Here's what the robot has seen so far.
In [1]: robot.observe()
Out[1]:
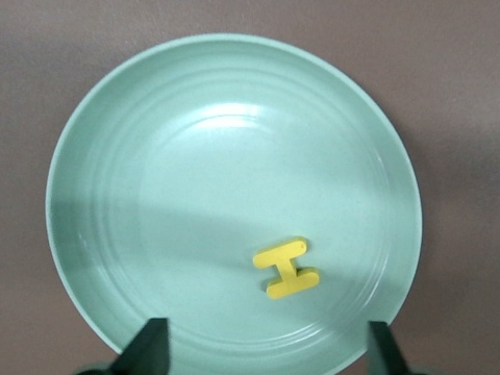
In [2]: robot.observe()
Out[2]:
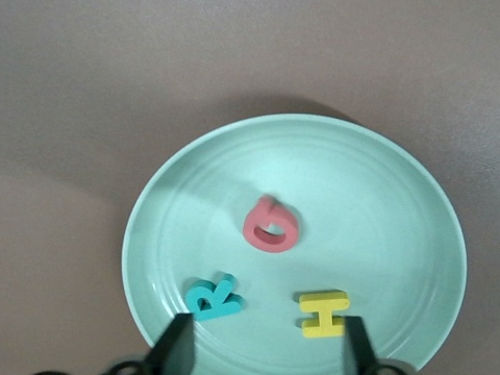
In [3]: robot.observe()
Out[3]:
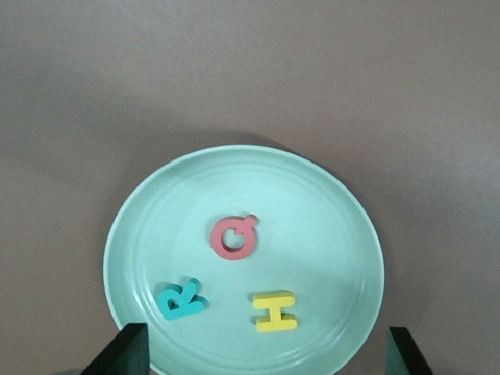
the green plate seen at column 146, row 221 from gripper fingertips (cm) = 16.5
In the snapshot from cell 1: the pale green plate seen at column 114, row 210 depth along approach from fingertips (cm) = 7.5
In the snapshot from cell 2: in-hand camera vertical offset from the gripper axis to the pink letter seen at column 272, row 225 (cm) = 3.6 up
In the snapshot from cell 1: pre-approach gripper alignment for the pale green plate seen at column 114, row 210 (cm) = 9.5 left, 4.6 up
